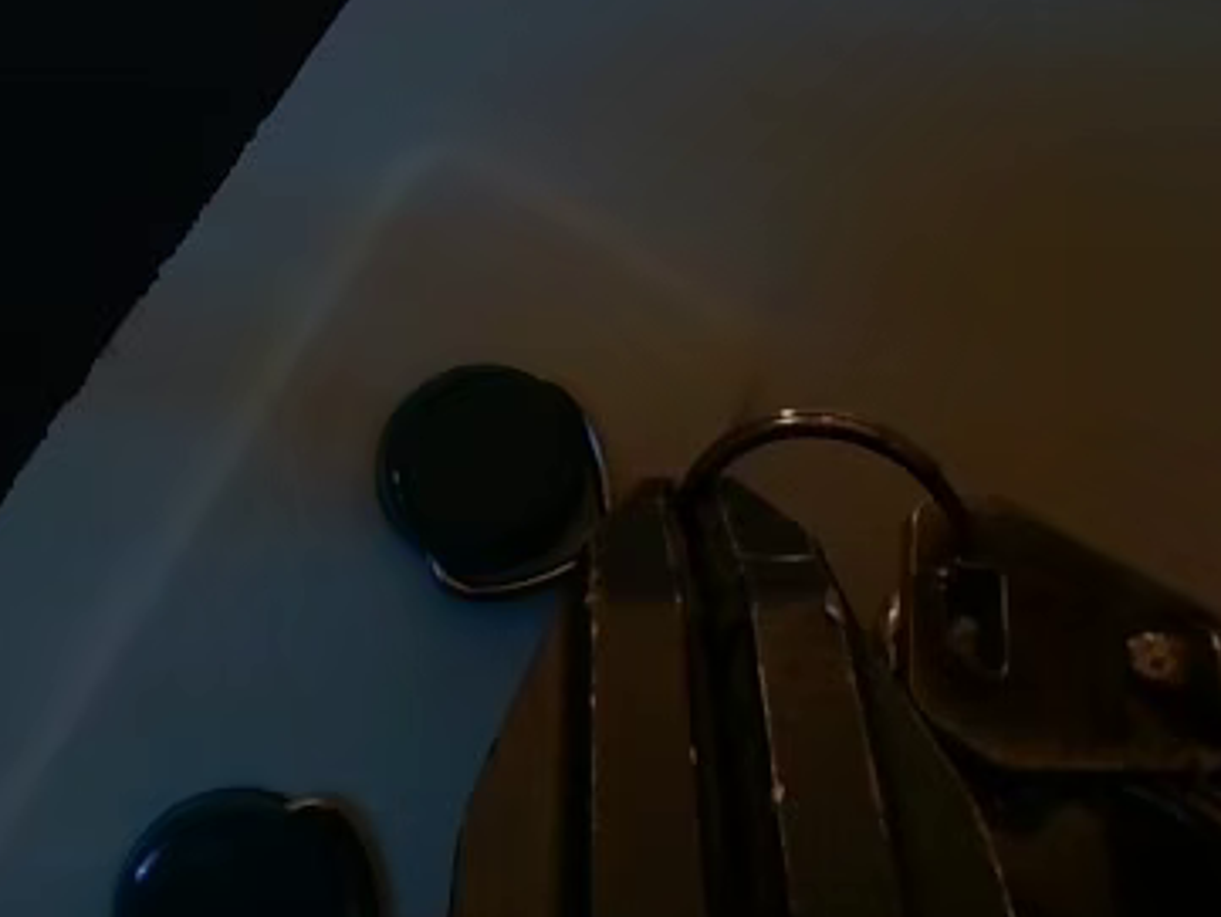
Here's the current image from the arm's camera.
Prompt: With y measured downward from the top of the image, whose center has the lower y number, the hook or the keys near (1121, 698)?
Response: the hook

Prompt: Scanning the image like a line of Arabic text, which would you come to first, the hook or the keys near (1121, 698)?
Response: the keys

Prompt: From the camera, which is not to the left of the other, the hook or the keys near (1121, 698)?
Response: the keys

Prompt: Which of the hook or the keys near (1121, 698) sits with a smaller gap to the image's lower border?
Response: the keys

